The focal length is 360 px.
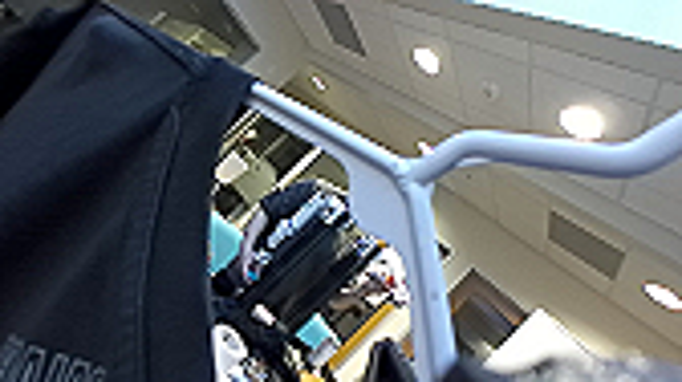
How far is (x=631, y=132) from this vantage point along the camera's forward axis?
1937mm

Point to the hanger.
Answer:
[407,193]

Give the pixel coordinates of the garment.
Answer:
[91, 205]
